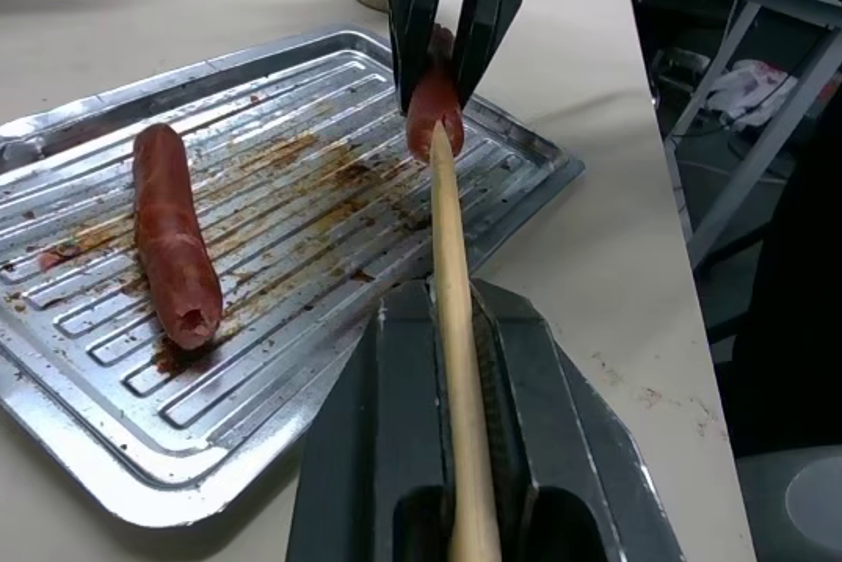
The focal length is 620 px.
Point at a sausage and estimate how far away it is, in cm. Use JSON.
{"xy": [187, 295], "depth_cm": 15.2}
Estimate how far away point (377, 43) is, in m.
0.32
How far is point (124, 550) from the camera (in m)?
0.12
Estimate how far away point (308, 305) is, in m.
0.18
